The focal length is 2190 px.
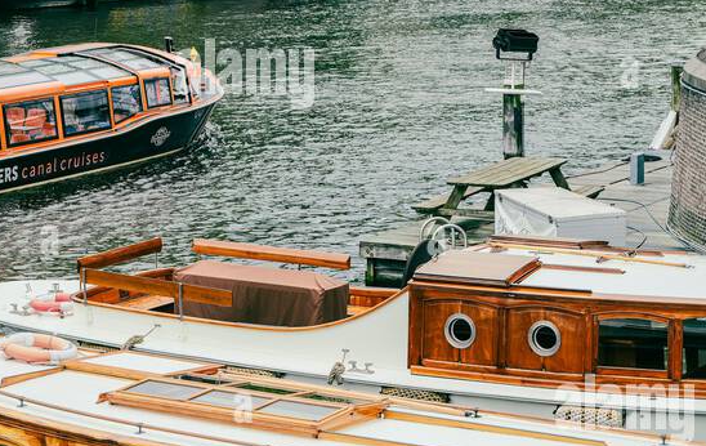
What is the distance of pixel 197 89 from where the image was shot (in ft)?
145

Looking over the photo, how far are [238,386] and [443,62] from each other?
36.7 metres

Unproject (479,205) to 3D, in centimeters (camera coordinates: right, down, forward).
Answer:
(194, -27, 3368)

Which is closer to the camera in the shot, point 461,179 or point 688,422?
point 688,422

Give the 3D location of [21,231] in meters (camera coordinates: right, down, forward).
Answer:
(-5.57, 0.15, 36.59)

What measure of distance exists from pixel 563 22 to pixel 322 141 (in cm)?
2158

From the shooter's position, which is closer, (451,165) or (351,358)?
(351,358)

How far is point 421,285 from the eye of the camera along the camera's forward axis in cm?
2297

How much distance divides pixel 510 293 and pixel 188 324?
3.85 meters

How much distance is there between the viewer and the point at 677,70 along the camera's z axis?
129 feet

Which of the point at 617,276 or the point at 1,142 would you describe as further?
the point at 1,142

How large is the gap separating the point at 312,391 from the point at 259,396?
0.89 metres

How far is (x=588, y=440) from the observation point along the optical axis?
16.9m

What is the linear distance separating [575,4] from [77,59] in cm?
2967

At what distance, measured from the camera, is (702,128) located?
31.9 m

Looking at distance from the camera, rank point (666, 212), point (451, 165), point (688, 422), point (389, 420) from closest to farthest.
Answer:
1. point (389, 420)
2. point (688, 422)
3. point (666, 212)
4. point (451, 165)

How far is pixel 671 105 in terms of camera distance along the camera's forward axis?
43.0 meters

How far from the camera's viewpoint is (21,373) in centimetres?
1843

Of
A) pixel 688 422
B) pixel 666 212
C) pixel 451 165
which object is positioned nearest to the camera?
pixel 688 422

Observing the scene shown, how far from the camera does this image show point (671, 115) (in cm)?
3972

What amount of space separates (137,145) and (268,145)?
10.8 feet

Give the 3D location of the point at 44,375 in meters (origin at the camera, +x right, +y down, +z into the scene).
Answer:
(-2.61, 1.29, 18.48)

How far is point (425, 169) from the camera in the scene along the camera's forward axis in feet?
135
